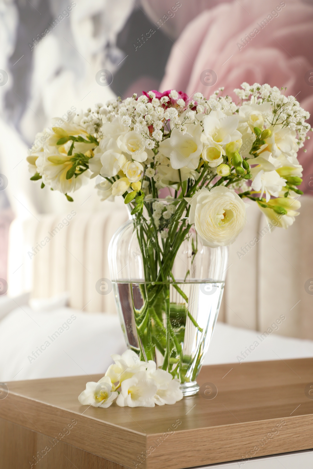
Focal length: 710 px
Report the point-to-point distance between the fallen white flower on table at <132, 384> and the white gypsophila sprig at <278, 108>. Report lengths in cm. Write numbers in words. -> Thirty-three centimetres.
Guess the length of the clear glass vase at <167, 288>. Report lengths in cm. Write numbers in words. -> Twenty-one centimetres.
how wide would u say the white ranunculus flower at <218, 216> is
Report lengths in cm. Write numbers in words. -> Six centimetres.
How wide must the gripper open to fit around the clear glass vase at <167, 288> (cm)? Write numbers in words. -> Twelve centimetres.
